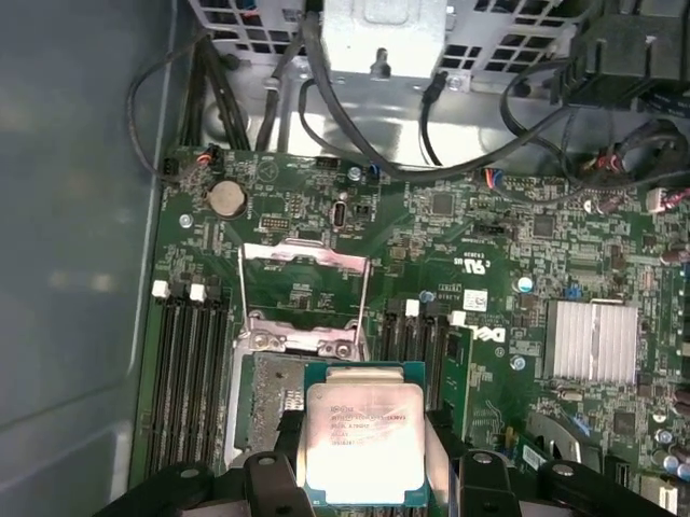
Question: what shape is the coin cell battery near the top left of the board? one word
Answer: round

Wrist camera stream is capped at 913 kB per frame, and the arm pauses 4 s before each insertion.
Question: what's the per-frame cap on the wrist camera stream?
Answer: The wrist camera stream is capped at 913 kB per frame.

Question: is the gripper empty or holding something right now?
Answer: holding something

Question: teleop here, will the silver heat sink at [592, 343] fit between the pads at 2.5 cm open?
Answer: no

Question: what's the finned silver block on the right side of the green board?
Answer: It's a heat sink.

